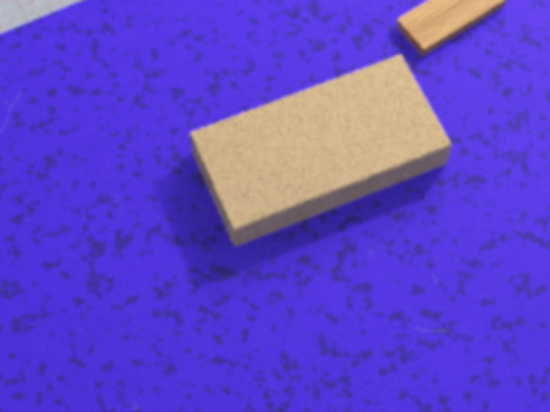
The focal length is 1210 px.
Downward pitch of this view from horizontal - 65 deg
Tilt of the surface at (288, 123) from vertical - 90 deg
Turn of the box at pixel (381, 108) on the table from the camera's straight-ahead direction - 67 deg
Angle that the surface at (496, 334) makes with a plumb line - 90 deg
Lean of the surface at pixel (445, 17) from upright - 89 deg
